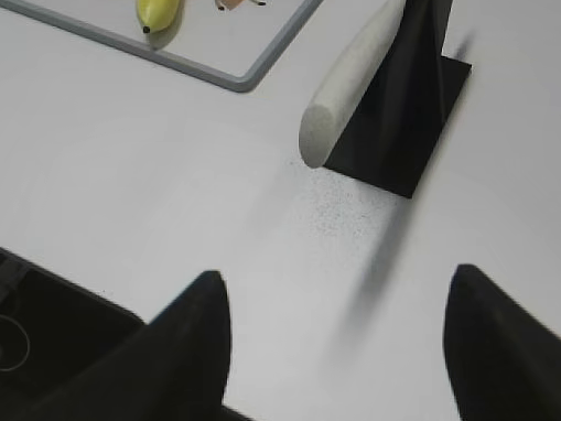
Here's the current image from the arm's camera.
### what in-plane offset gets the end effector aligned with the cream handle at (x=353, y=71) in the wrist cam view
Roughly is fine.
1 centimetre to the right / 2 centimetres up

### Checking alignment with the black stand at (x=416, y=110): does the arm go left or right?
right

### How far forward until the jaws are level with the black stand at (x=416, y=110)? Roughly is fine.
32 centimetres

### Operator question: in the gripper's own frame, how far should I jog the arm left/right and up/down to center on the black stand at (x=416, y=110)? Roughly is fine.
7 centimetres right and 4 centimetres down

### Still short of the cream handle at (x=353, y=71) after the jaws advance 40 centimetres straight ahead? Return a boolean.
false

